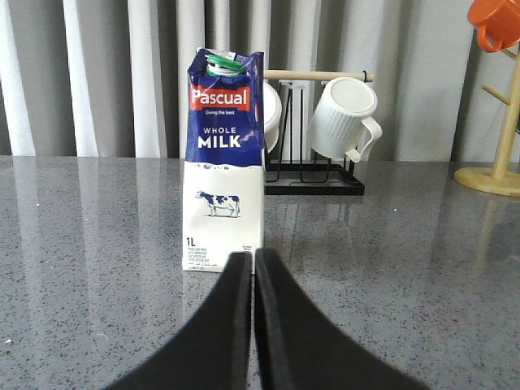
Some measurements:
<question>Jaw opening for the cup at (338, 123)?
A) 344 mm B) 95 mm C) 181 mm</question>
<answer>B</answer>
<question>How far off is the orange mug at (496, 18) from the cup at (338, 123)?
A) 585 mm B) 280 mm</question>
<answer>B</answer>
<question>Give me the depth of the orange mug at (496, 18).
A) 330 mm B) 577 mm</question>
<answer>B</answer>
